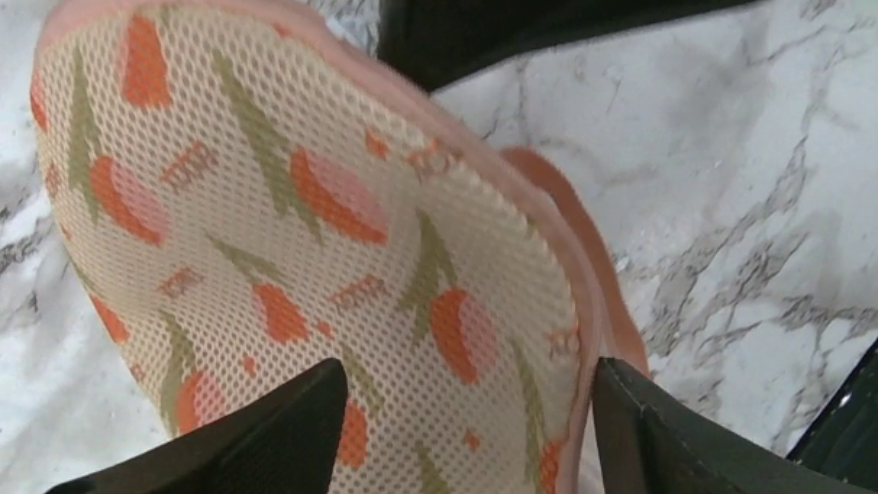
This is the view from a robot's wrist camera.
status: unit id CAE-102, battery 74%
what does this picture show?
a cream mesh fabric item with orange, pink and green prints and a pink edge lies on a white and grey marbled surface, with dark gripper fingers around it.

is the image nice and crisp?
no, it's a bit soft and blurry

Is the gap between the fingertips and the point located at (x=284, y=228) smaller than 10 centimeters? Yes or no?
Yes.

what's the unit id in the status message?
CAE-102

